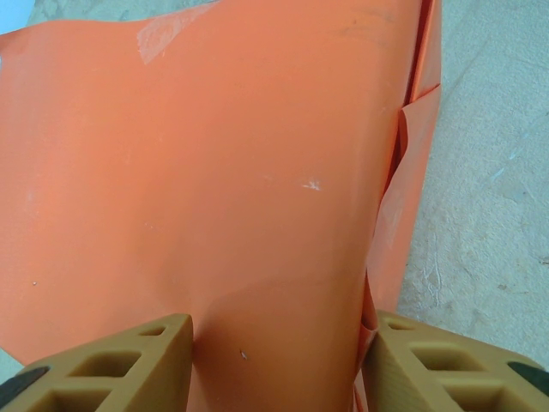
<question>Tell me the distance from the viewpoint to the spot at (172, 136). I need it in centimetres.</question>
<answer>About 11.0 centimetres.</answer>
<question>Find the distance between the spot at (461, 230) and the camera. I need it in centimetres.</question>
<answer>About 12.8 centimetres.</answer>
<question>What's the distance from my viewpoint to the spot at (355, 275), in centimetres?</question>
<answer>About 7.4 centimetres.</answer>
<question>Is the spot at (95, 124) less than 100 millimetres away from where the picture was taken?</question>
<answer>No.</answer>
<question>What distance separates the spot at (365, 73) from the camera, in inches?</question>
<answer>About 3.1 inches.</answer>
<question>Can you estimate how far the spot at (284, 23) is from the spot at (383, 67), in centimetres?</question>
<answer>About 3.3 centimetres.</answer>
